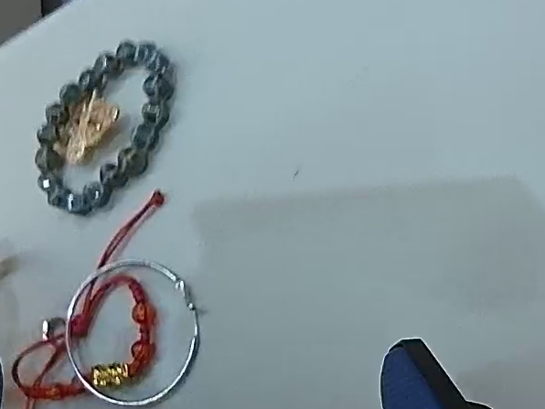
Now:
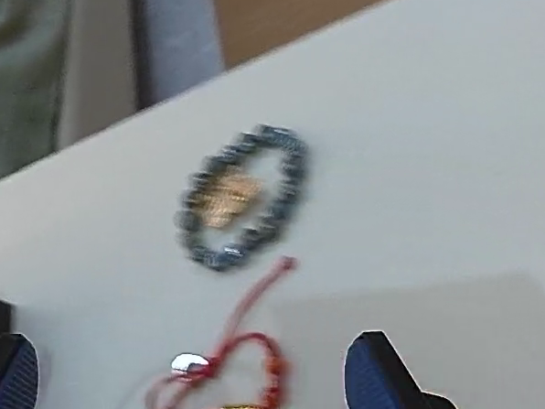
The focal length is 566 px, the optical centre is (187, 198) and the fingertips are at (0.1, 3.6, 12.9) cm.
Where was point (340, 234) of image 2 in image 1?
[210, 154]
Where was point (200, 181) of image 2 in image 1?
[57, 113]
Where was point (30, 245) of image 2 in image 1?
out of view
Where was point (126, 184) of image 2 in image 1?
out of view
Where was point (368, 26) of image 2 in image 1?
out of view
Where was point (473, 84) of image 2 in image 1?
out of view
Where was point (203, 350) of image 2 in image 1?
[70, 308]
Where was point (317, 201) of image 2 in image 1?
[186, 122]
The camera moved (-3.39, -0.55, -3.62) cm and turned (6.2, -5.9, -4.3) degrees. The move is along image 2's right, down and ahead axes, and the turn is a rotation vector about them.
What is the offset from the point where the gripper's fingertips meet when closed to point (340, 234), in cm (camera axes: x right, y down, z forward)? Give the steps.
Same point in image 1: (210, 154)
Lens distortion: small
Corrected for the turn = (210, 154) rotated by (-6.2, 5.9, 4.3) degrees = (270, 219)
Shift in x = 270 - 340 = -70 px
Pixels from centre = 270 - 187 = 83 px
Depth = (focal length * move right - pixels from centre * move ahead) / shift = (566 * (-3.39) - 83 * (-3.62)) / (-70) = (-1918.74 - (-300.46)) / (-70) = -1618.28 / (-70) = 23.1 cm
Right of the camera: about 6.4 cm
Down from the camera: about 1.5 cm
From the fingertips = (right, down, depth) - fingertips = (6.4, 1.5, 23.1) - (0.1, 3.6, 12.9) = (6.3, -2.1, 10.2) cm
Would closing now pinch that exact spot? no
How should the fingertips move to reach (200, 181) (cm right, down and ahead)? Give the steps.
Same point in image 1: (57, 113)
Lens distortion: small
Corrected for the turn = (57, 113) rotated by (-6.2, 5.9, 4.3) degrees = (122, 169)
Shift in x = 122 - 200 = -78 px
Pixels from centre = 122 - 187 = -65 px
Depth = (focal length * move right - pixels from centre * move ahead) / shift = (566 * (-3.39) - (-65) * (-3.62)) / (-78) = (-1918.74 - 235.3) / (-78) = -2154.04 / (-78) = 27.6 cm
Right of the camera = (x - centre x) * depth / focal length = (200 - 187) * 27.6 / 566 = 0.6 cm
Down from the camera = (y - centre y) * depth / focal length = (181 - 198) * 27.6 / 566 = -0.8 cm
From the fingertips = (right, down, depth) - fingertips = (0.6, -0.8, 27.6) - (0.1, 3.6, 12.9) = (0.5, -4.4, 14.7) cm
Would closing now pinch that exact spot? no
